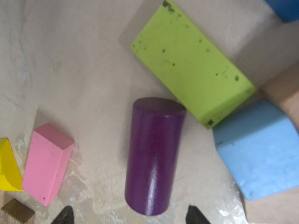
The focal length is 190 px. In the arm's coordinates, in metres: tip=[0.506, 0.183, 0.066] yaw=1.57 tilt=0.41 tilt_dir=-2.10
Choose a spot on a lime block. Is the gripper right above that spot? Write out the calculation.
Lime block: at (191, 62)
Going straight down, the gripper lands at: (142, 198)
Error right in the image ~ 0.021 m
Error up in the image ~ 0.072 m
Image right, in the arm's axes = (cos(yaw), sin(yaw)) = (cos(1.57), sin(1.57)) = (0.001, 1.000)
Image up, in the arm's axes = (-sin(yaw), cos(yaw)) = (-1.000, 0.001)
Move = error right * image right + error up * image up = 0.021 * (0.001, 1.000) + 0.072 * (-1.000, 0.001) = (-0.072, 0.021) m
New position = tip + move = (0.506, 0.183) + (-0.072, 0.021) = (0.434, 0.204) m
Length of the move = sqrt((-0.072)**2 + 0.021**2) = 0.075 m
Lined up (within 0.02 m)? 0.075 >= 0.02, so no
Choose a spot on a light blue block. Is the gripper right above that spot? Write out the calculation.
Light blue block: at (263, 150)
Going straight down, the gripper lands at: (142, 198)
Error right in the image ~ 0.054 m
Error up in the image ~ 0.038 m
Image right, in the arm's axes = (cos(yaw), sin(yaw)) = (cos(1.57), sin(1.57)) = (0.001, 1.000)
Image up, in the arm's axes = (-sin(yaw), cos(yaw)) = (-1.000, 0.001)
Move = error right * image right + error up * image up = 0.054 * (0.001, 1.000) + 0.038 * (-1.000, 0.001) = (-0.038, 0.054) m
New position = tip + move = (0.506, 0.183) + (-0.038, 0.054) = (0.468, 0.237) m
Length of the move = sqrt((-0.038)**2 + 0.054**2) = 0.066 m
Lined up (within 0.02 m)? 0.066 >= 0.02, so no
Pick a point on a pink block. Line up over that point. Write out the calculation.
Pink block: at (47, 162)
Going straight down, the gripper lands at: (142, 198)
Error right in the image ~ -0.081 m
Error up in the image ~ 0.000 m
Image right, in the arm's axes = (cos(yaw), sin(yaw)) = (cos(1.57), sin(1.57)) = (0.001, 1.000)
Image up, in the arm's axes = (-sin(yaw), cos(yaw)) = (-1.000, 0.001)
Move = error right * image right + error up * image up = -0.081 * (0.001, 1.000) + 0.000 * (-1.000, 0.001) = (0.000, -0.081) m
New position = tip + move = (0.506, 0.183) + (0.000, -0.081) = (0.506, 0.102) m
Length of the move = sqrt(0.000**2 + (-0.081)**2) = 0.081 m
Lined up to begin with (within 0.02 m)? 0.081 >= 0.02, so no
